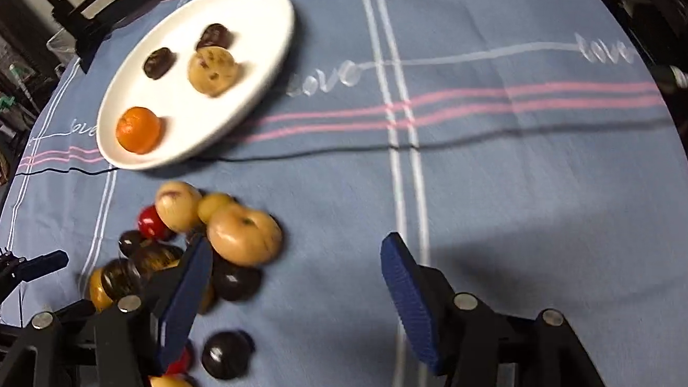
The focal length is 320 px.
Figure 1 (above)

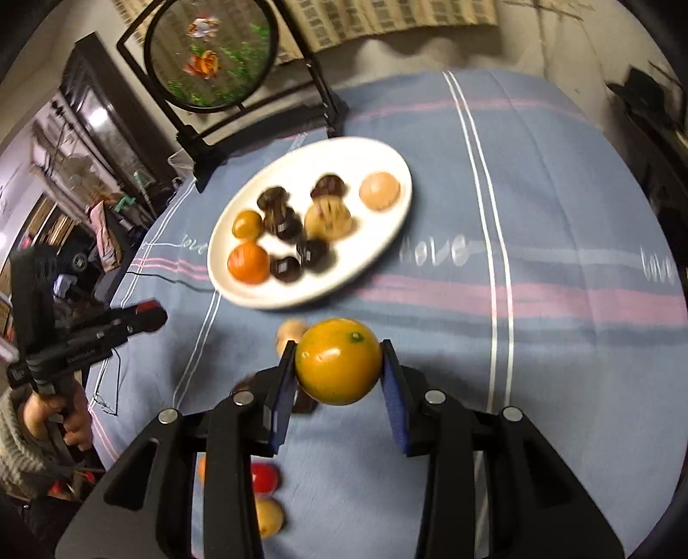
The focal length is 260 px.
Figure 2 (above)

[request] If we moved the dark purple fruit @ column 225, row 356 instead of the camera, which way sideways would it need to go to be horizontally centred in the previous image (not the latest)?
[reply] Right.
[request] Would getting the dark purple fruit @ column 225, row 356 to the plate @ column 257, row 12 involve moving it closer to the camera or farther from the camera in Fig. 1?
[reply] Farther.
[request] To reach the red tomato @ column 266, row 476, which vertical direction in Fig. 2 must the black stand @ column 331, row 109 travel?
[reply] Down.
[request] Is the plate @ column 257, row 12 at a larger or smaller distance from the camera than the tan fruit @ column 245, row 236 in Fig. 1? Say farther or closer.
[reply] Farther.
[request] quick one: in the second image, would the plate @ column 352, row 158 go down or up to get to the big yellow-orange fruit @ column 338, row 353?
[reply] Down.
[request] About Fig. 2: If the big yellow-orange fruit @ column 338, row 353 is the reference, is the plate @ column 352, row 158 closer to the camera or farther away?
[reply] Farther.
